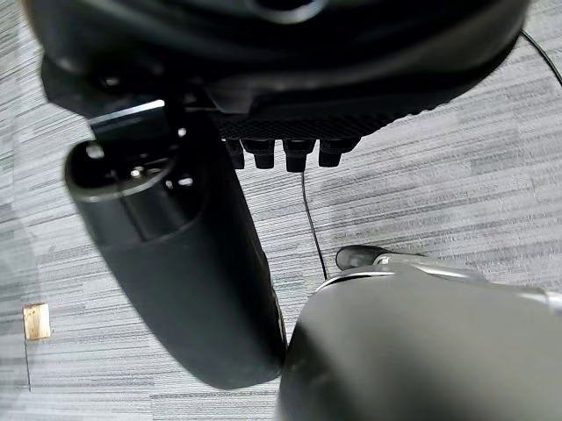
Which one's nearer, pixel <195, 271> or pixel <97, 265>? pixel <195, 271>
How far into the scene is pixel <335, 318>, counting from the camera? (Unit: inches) approx. 4.4 inches
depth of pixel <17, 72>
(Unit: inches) approx. 39.1 inches
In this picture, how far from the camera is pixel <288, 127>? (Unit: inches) approx. 3.2 inches
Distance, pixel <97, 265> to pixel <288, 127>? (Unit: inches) approx. 36.8 inches
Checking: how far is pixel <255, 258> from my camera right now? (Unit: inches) approx. 3.1 inches
